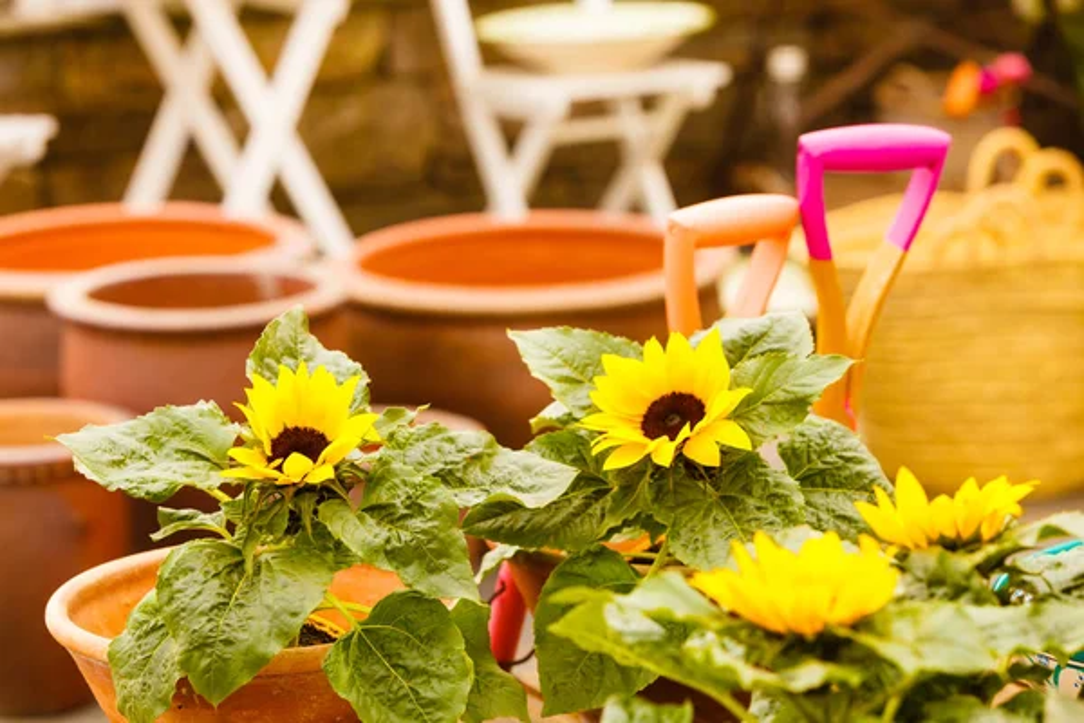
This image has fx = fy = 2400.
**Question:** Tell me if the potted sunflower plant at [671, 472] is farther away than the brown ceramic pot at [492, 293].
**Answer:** no

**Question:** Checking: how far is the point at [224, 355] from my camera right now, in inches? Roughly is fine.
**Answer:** 99 in

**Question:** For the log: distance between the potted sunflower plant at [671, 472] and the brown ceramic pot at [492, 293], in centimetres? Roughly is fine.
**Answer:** 79 cm

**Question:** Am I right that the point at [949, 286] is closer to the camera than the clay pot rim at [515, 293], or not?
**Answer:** no

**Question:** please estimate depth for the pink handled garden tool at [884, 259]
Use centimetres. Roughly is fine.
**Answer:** 194 cm

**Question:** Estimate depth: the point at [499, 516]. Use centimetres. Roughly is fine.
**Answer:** 175 cm

